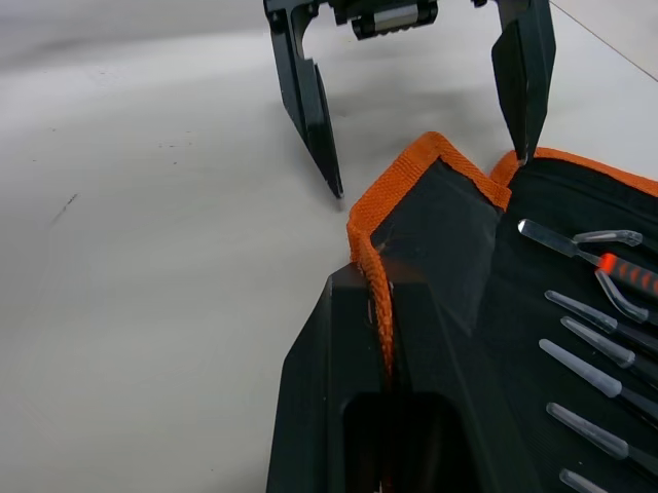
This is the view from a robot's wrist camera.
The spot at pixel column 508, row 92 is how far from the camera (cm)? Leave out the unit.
16.7
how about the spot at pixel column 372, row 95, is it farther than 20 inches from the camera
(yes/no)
no
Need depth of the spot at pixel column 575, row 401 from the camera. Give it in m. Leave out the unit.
0.134
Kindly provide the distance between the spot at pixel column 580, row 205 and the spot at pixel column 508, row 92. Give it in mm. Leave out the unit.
62
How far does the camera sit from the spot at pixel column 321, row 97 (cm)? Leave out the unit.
15.9
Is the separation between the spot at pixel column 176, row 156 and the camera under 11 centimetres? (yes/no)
no
